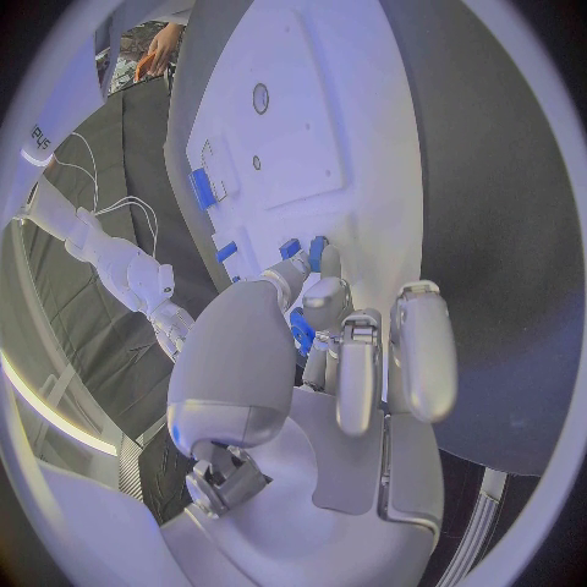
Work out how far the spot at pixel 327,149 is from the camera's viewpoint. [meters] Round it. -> 0.09 meters.
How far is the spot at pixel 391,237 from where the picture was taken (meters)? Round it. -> 0.10 meters.
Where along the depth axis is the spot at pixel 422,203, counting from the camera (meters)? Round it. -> 0.08 meters.
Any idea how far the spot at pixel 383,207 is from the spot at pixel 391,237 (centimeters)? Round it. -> 2 centimeters.
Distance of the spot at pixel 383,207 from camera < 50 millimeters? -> No.
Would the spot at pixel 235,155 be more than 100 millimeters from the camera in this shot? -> Yes.
